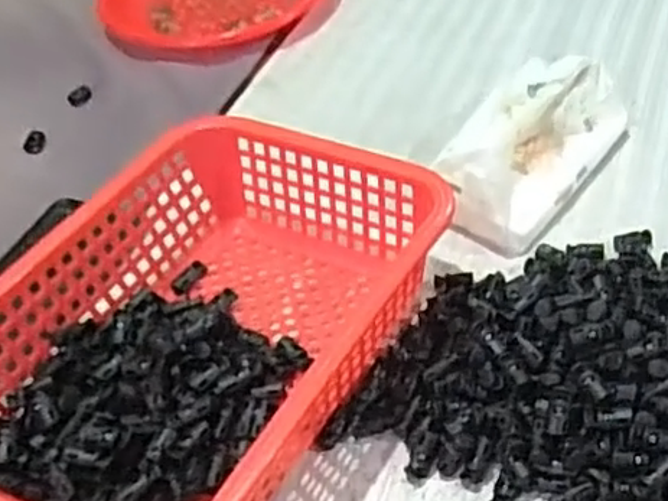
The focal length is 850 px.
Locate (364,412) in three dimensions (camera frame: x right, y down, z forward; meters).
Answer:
(0.019, 0.096, 0.509)

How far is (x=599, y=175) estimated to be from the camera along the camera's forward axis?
633 millimetres

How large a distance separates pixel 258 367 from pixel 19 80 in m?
0.424

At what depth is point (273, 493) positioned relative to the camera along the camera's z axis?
47.8cm

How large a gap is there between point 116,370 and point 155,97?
31.4 centimetres

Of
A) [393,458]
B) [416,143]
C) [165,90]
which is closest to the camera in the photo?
[393,458]

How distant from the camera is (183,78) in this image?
0.801 metres

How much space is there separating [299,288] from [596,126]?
25.7 centimetres

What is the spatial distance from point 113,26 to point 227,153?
0.314 m

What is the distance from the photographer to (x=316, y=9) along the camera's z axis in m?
0.857

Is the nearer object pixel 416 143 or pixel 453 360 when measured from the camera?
pixel 453 360

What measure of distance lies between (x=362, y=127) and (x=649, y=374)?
348mm

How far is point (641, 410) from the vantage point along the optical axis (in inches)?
17.21

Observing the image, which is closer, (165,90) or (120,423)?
(120,423)

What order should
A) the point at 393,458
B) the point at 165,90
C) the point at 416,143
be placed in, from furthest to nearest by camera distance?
the point at 165,90 > the point at 416,143 > the point at 393,458

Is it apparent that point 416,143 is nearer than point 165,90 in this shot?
Yes

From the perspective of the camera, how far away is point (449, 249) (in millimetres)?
596

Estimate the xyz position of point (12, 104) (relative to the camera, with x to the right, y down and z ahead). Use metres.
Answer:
(-0.263, -0.121, 0.804)

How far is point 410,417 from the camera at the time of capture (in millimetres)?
500

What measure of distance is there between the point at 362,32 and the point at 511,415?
46.3 centimetres

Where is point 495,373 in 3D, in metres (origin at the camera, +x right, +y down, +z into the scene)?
(0.094, 0.072, 0.487)

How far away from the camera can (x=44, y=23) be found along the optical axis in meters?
0.895

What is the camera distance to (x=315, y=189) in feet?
1.967
